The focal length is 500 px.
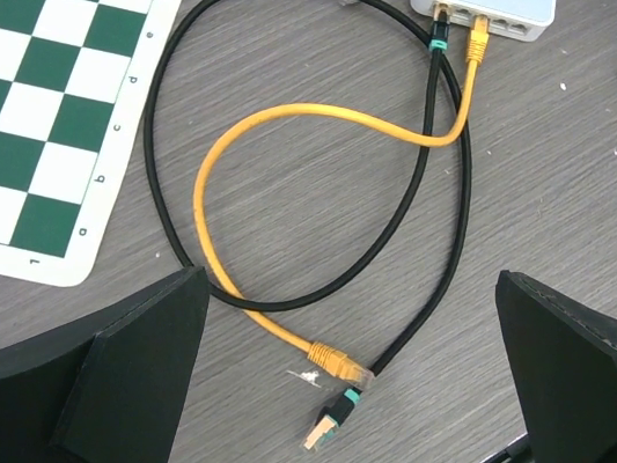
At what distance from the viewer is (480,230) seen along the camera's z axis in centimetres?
33.5

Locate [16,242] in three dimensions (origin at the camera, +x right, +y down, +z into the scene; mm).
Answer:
(-188, 7, 345)

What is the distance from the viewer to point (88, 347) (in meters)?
0.09

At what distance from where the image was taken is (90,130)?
0.36m

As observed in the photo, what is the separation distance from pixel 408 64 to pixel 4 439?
0.34 metres

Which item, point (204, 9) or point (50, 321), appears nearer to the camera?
point (50, 321)

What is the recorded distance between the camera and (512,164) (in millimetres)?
342

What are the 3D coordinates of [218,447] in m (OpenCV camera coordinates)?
(-0.054, 0.133, 0.318)

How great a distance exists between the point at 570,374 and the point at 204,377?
266 mm

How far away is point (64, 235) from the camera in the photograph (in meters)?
0.34

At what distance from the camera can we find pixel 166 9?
0.37m

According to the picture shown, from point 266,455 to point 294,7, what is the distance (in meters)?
0.31

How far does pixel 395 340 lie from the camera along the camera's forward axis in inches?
12.75

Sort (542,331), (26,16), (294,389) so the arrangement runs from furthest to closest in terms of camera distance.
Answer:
1. (26,16)
2. (294,389)
3. (542,331)

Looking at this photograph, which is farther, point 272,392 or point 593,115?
point 593,115

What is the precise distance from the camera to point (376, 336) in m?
0.33

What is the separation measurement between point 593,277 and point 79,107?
37.5 centimetres

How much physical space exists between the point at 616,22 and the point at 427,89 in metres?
0.17

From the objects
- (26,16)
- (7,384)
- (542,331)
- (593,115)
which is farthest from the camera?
(26,16)

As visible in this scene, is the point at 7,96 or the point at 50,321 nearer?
the point at 50,321

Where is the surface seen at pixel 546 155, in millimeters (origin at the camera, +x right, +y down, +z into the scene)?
(172, -55, 342)

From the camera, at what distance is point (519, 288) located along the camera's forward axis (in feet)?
0.40

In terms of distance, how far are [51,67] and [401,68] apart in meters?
0.25
